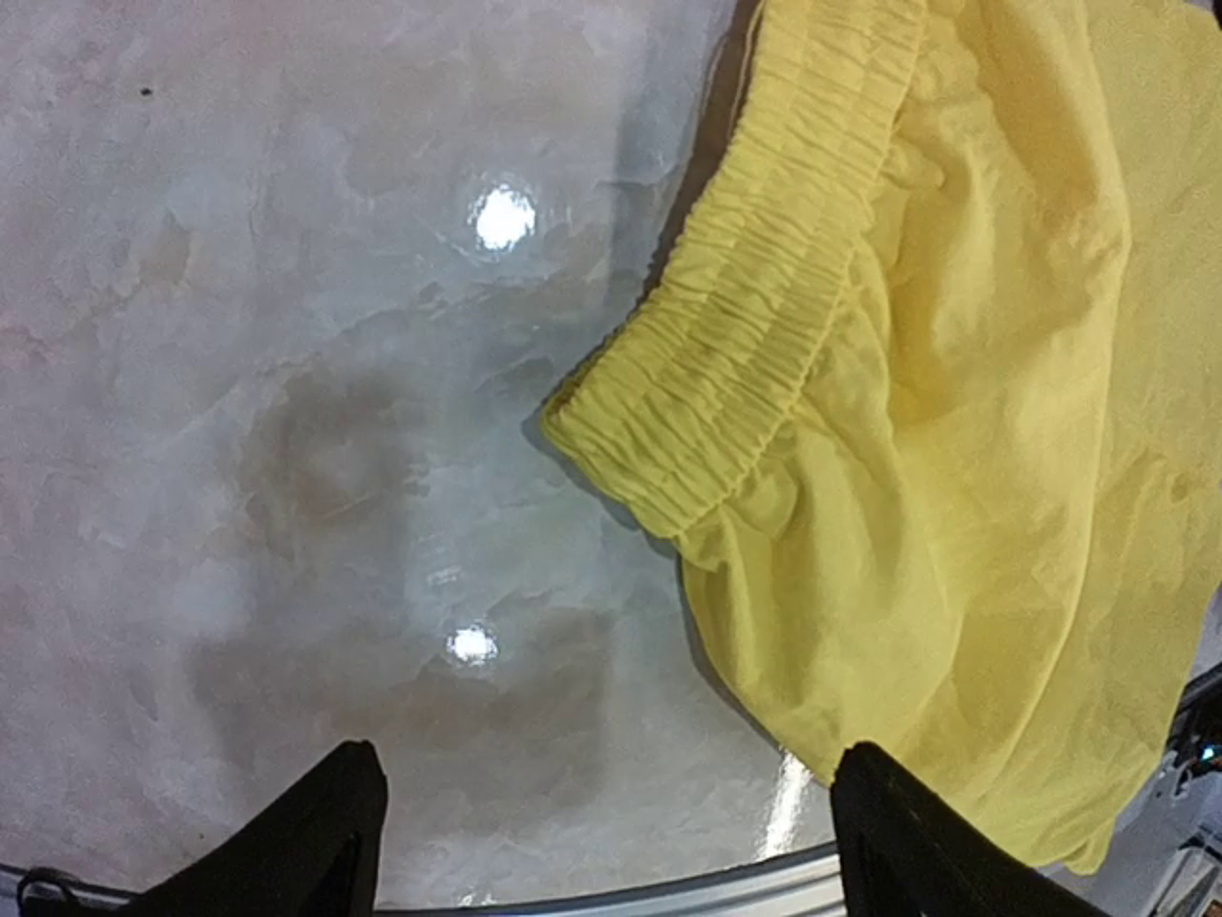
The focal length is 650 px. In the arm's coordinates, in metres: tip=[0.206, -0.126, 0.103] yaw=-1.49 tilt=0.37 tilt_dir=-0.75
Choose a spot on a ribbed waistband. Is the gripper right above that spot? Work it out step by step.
Ribbed waistband: at (673, 411)
Spot straight below the gripper: (513, 564)
Error right in the image ≈ 0.036 m
Error up in the image ≈ 0.048 m
Image right, in the arm's axes = (cos(yaw), sin(yaw)) = (cos(-1.49), sin(-1.49)) = (0.081, -0.997)
Image up, in the arm's axes = (-sin(yaw), cos(yaw)) = (0.997, 0.081)
Move = error right · image right + error up · image up = 0.036 · (0.081, -0.997) + 0.048 · (0.997, 0.081) = (0.051, -0.032) m
New position = tip + move = (0.206, -0.126) + (0.051, -0.032) = (0.257, -0.158) m
Length of the move = √(0.051² + (-0.032)²) = 0.060 m
Lined up (within 0.02 m)? 0.060 ≥ 0.02, so no
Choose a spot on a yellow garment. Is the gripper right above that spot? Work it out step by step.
Yellow garment: at (909, 396)
Spot straight below the gripper: (513, 564)
Error right in the image ≈ 0.111 m
Error up in the image ≈ 0.052 m
Image right, in the arm's axes = (cos(yaw), sin(yaw)) = (cos(-1.49), sin(-1.49)) = (0.081, -0.997)
Image up, in the arm's axes = (-sin(yaw), cos(yaw)) = (0.997, 0.081)
Move = error right · image right + error up · image up = 0.111 · (0.081, -0.997) + 0.052 · (0.997, 0.081) = (0.061, -0.106) m
New position = tip + move = (0.206, -0.126) + (0.061, -0.106) = (0.267, -0.232) m
Length of the move = √(0.061² + (-0.106)²) = 0.122 m
Lined up (within 0.02 m)? 0.122 ≥ 0.02, so no
